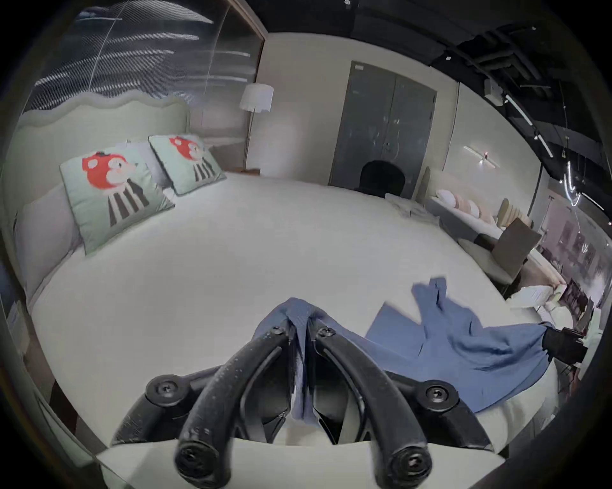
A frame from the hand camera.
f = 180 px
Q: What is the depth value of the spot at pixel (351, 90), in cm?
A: Looks like 198.7 cm.
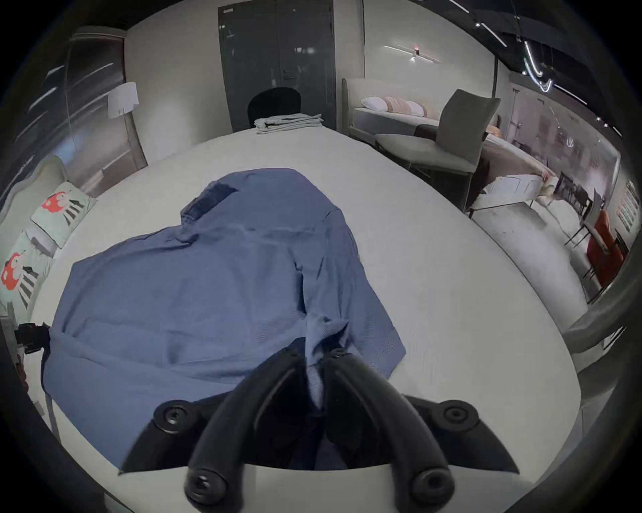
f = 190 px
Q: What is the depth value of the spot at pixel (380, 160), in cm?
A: Looks like 39.9 cm.
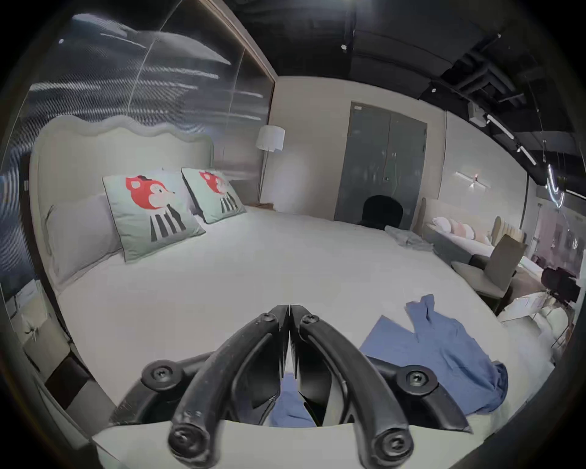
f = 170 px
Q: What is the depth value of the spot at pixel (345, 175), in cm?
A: Looks like 272.2 cm.
